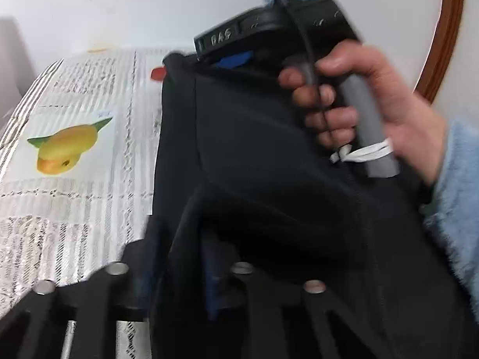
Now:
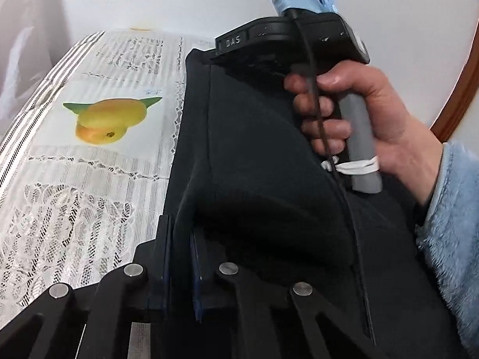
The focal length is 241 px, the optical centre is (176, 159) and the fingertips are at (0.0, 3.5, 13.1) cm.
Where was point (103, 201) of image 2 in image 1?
[65, 225]
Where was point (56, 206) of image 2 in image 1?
[26, 235]
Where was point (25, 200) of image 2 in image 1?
[1, 233]
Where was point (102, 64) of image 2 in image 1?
[61, 94]
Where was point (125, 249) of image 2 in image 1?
[85, 266]
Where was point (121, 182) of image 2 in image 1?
[78, 205]
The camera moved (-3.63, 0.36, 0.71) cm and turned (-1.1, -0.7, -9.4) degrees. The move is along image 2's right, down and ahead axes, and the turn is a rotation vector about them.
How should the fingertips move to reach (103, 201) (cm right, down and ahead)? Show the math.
Match in image 1: (65, 225)
Lens distortion: too large to triangulate
Depth: about 14.3 cm
Right of the camera: about -4.5 cm
Down from the camera: about 2.6 cm
From the fingertips = (right, down, depth) - fingertips = (-4.5, 2.6, 14.3) - (0.0, 3.5, 13.1) = (-4.5, -0.9, 1.2) cm
If I closed now, would that point be between the fingertips? maybe
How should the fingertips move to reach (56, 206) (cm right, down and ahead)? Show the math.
Match in image 1: (26, 235)
Lens distortion: too large to triangulate
Depth: about 13.4 cm
Right of the camera: about -7.5 cm
Down from the camera: about 2.9 cm
From the fingertips = (right, down, depth) - fingertips = (-7.5, 2.9, 13.4) - (0.0, 3.5, 13.1) = (-7.5, -0.6, 0.3) cm
If I closed now, would that point be between the fingertips? no
